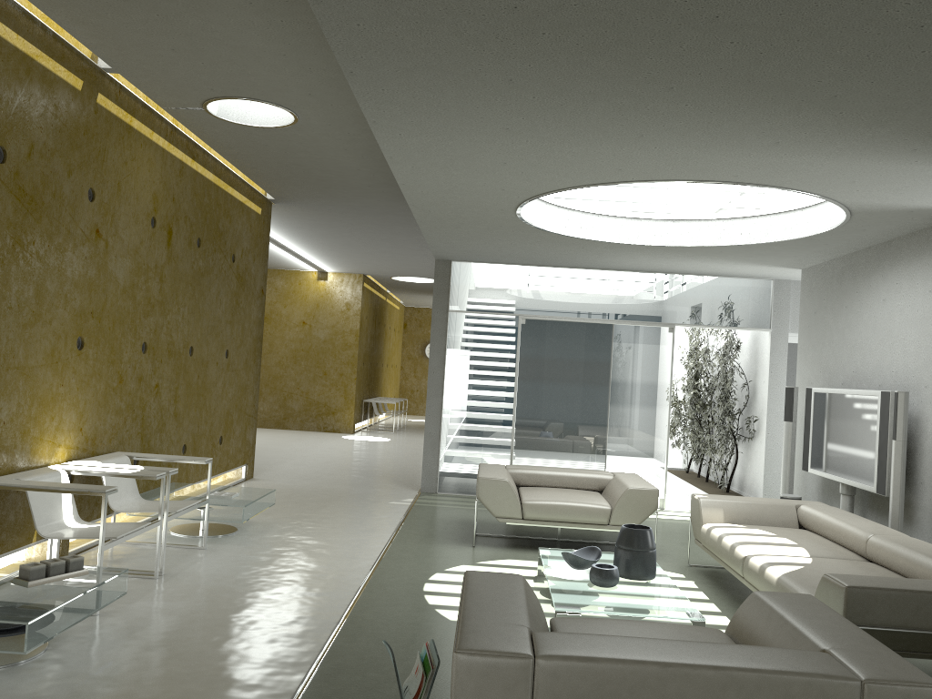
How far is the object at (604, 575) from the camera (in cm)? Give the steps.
Endpoints: (589, 575), (619, 575)
Real size ≈ 17.8 cm
Size in pixels = 619 − 589 = 30 px
Focal length ≈ 810 px
Depth = focal length × real size ÷ size in pixels = 810 × 17.8 ÷ 30 = 480.6 cm
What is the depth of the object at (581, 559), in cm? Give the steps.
Endpoints: (565, 561), (601, 552)
Real size ≈ 23.9 cm
Size in pixels = √((601 − 565)² + (561 − 552)²) = 37 px
Depth = focal length × real size ÷ size in pixels = 810 × 23.9 ÷ 37 = 523.2 cm
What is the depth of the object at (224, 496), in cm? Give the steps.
Endpoints: (210, 495), (238, 495)
Real size ≈ 21.6 cm
Size in pixels = 238 − 210 = 28 px
Depth = focal length × real size ÷ size in pixels = 810 × 21.6 ÷ 28 = 624.9 cm
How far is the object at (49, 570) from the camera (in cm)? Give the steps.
Endpoints: (12, 583), (95, 567)
Real size ≈ 40.5 cm
Size in pixels = √((95 − 12)² + (583 − 567)²) = 85 px
Depth = focal length × real size ÷ size in pixels = 810 × 40.5 ÷ 85 = 385.9 cm
